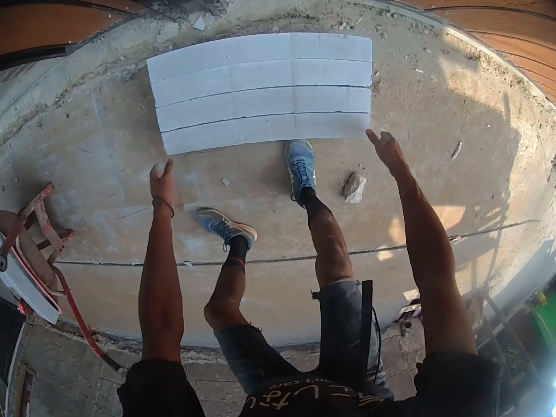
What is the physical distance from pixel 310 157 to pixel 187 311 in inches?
71.90

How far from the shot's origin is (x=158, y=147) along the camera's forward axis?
78.6cm

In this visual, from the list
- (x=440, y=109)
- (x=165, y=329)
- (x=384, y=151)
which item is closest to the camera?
(x=165, y=329)

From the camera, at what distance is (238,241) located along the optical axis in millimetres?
917

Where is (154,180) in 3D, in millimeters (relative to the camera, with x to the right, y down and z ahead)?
(-273, -65, 452)

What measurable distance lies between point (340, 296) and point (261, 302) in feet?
3.647

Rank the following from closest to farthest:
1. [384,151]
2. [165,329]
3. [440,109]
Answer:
[165,329]
[384,151]
[440,109]

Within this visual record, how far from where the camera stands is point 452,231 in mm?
1124

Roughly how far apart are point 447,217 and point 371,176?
2.022ft

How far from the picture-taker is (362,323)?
1.352 feet

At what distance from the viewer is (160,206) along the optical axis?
42.8cm

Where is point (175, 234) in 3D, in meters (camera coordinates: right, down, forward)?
(-0.496, 0.122, 1.028)

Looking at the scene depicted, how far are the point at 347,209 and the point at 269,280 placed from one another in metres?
0.627

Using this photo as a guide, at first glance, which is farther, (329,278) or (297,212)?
(297,212)

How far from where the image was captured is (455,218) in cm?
106.7

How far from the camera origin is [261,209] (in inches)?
39.24

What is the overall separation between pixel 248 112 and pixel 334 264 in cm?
43.4

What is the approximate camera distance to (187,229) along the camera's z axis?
1.033 m

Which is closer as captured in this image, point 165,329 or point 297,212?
point 165,329

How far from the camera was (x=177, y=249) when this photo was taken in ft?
3.541

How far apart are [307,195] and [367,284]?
41.7 cm

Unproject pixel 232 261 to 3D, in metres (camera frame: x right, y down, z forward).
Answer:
(-0.171, 0.196, 0.824)

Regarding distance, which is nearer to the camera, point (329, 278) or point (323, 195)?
point (329, 278)
